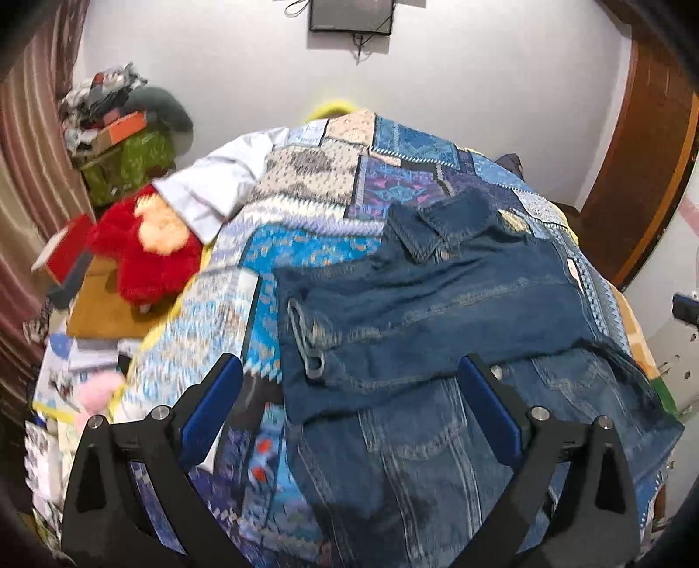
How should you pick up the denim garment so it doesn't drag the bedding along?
Pinch only the denim and lift
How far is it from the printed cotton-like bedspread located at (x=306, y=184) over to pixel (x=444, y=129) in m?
1.269 metres
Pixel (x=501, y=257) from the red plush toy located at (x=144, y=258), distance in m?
0.577 metres
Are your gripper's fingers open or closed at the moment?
The gripper's fingers are open, with a wide gap between them.
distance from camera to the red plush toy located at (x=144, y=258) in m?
0.351 metres
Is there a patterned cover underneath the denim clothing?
Yes, there is
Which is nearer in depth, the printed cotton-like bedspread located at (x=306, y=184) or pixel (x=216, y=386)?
pixel (x=216, y=386)
